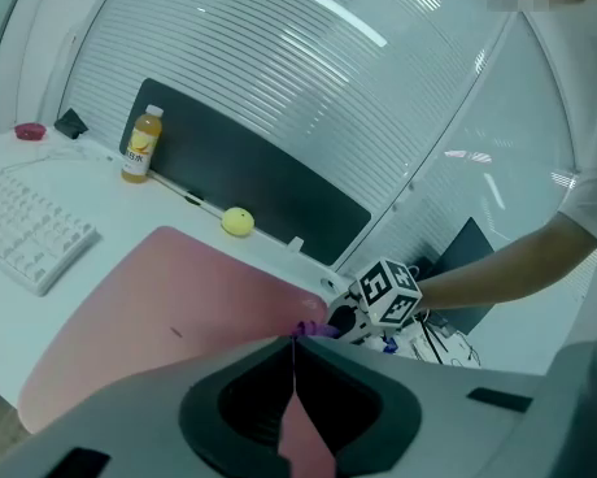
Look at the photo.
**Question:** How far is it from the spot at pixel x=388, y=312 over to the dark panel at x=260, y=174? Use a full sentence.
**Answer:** Measured point to point, the spot at pixel x=388, y=312 and the dark panel at x=260, y=174 are 0.457 metres apart.

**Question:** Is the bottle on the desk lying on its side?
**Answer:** No, it is upright.

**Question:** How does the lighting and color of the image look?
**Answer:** The scene is brightly lit but has a cool, slightly greenish tint.

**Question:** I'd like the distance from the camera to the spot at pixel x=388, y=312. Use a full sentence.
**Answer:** The camera sees the spot at pixel x=388, y=312 at a depth of 0.253 metres.

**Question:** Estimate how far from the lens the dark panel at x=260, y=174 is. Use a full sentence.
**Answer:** The estimated depth of the dark panel at x=260, y=174 from the camera is 0.526 metres.

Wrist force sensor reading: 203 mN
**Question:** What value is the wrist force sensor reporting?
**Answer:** The wrist force sensor is reporting 203 mN.

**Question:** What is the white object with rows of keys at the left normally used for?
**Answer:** Typing on a computer

